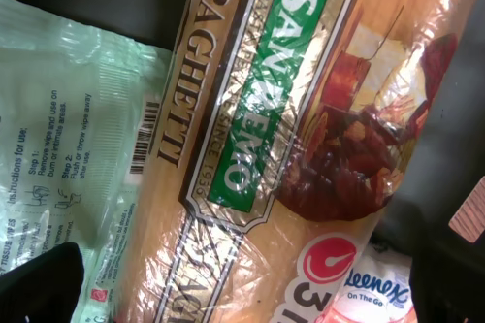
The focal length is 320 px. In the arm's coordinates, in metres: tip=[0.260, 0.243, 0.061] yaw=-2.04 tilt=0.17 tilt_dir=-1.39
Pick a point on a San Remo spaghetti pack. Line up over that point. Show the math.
San Remo spaghetti pack: pixel (250, 119)
Where the gripper would land: (238, 260)
Gap right in the picture: about 0.003 m
Gap up in the picture: about 0.043 m
Picture right, in the arm's axes = (cos(yaw), sin(yaw)) = (cos(-2.04), sin(-2.04)) = (-0.452, -0.892)
Picture up, in the arm's axes = (-sin(yaw), cos(yaw)) = (0.892, -0.452)
Move = gap right * picture right + gap up * picture up = 0.003 * (-0.452, -0.892) + 0.043 * (0.892, -0.452) = (0.037, -0.022) m
Goal = tip + move = (0.260, 0.243) + (0.037, -0.022) = (0.297, 0.221) m
Distance to move = sqrt(0.037^2 + (-0.022)^2) = 0.043 m
Lined up before the move (within 0.02 m)? 0.043 >= 0.02, so no
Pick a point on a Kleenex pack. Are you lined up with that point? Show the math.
Kleenex pack: pixel (368, 286)
Where the gripper would land: (238, 260)
Gap right in the picture: about 0.052 m
Gap up in the picture: about -0.027 m
Picture right, in the arm's axes = (cos(yaw), sin(yaw)) = (cos(-2.04), sin(-2.04)) = (-0.452, -0.892)
Picture up, in the arm's axes = (-sin(yaw), cos(yaw)) = (0.892, -0.452)
Move = gap right * picture right + gap up * picture up = 0.052 * (-0.452, -0.892) + (-0.027) * (0.892, -0.452) = (-0.048, -0.034) m
Goal = tip + move = (0.260, 0.243) + (-0.048, -0.034) = (0.212, 0.209) m
Distance to move = sqrt((-0.048)^2 + (-0.034)^2) = 0.059 m
Lined up (within 0.02 m)? 0.059 >= 0.02, so no
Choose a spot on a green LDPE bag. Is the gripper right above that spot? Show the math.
Green LDPE bag: pixel (17, 148)
Where the gripper would land: (238, 260)
Gap right in the picture: about -0.057 m
Gap up in the picture: about 0.036 m
Picture right, in the arm's axes = (cos(yaw), sin(yaw)) = (cos(-2.04), sin(-2.04)) = (-0.452, -0.892)
Picture up, in the arm's axes = (-sin(yaw), cos(yaw)) = (0.892, -0.452)
Move = gap right * picture right + gap up * picture up = -0.057 * (-0.452, -0.892) + 0.036 * (0.892, -0.452) = (0.058, 0.035) m
Goal = tip + move = (0.260, 0.243) + (0.058, 0.035) = (0.318, 0.278) m
Distance to move = sqrt(0.058^2 + 0.035^2) = 0.068 m
Lined up (within 0.02 m)? 0.068 >= 0.02, so no
